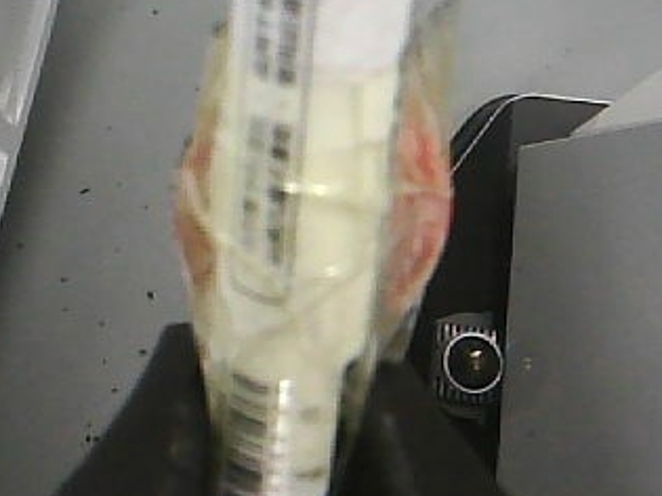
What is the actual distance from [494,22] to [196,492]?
107.9cm

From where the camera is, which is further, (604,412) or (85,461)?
(604,412)

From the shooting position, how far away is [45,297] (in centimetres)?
103.9

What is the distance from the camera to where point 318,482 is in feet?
0.340

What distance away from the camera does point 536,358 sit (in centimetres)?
80.7

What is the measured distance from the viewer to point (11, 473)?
101.4 centimetres

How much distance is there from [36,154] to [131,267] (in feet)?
0.512

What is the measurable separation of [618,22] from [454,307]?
16.37 inches

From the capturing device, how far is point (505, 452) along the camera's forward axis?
0.854 metres

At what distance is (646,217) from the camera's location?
674 millimetres

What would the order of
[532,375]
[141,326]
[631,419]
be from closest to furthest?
[631,419], [532,375], [141,326]

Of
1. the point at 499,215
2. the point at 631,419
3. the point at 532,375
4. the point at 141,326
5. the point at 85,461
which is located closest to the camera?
the point at 85,461

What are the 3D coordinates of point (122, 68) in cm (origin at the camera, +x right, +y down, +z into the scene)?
(-22.1, -18.9, 107.7)

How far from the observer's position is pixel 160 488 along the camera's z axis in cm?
8.3

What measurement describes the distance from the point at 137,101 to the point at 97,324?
0.232 meters

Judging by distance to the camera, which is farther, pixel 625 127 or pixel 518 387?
pixel 518 387

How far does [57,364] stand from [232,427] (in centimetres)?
97.0

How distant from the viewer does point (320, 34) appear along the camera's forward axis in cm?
8.0

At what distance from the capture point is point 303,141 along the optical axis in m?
0.085

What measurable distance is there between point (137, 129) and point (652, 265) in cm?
58.6

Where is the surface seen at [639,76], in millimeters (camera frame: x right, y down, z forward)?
(329, -183, 1110)

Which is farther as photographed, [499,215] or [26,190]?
[26,190]

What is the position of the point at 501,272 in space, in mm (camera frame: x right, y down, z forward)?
(144, 19, 898)
